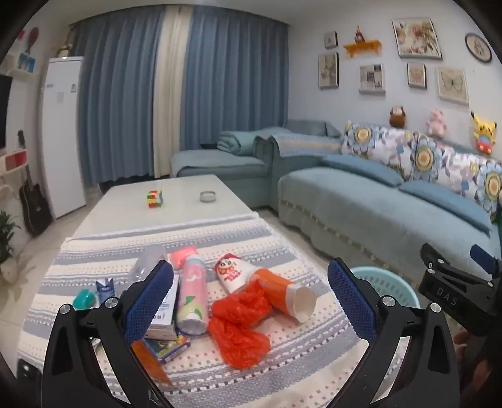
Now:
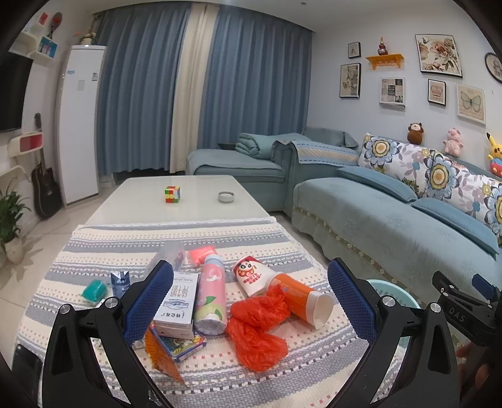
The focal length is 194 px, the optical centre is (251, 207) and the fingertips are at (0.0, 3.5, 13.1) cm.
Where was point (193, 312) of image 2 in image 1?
[174, 313]
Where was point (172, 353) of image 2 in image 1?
[157, 355]
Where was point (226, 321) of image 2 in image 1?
[208, 320]
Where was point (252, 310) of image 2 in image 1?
[231, 307]
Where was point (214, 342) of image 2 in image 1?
[198, 342]
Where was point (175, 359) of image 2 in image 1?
[161, 360]
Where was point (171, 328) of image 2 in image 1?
[152, 329]
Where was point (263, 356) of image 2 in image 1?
[245, 353]
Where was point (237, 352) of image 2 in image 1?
[221, 350]
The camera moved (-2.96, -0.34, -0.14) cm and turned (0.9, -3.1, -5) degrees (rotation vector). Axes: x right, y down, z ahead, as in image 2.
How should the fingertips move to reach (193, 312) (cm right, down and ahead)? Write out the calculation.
Same point in image 1: (174, 313)
Lens distortion: too large to triangulate
Depth ~ 24.4 cm
Right of the camera ~ -8.4 cm
Down from the camera ~ 15.4 cm
From the fingertips = (right, down, depth) - fingertips = (-8.4, 15.4, 24.4) - (0.0, 3.5, 13.1) = (-8.4, 11.9, 11.3) cm
Is that point where the fingertips would close? no
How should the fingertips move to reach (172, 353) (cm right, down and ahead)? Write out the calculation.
Same point in image 1: (157, 355)
Lens distortion: too large to triangulate
Depth ~ 19.1 cm
Right of the camera ~ -10.7 cm
Down from the camera ~ 19.9 cm
From the fingertips = (right, down, depth) - fingertips = (-10.7, 19.9, 19.1) - (0.0, 3.5, 13.1) = (-10.7, 16.4, 6.0) cm
Is that point where the fingertips would close? no
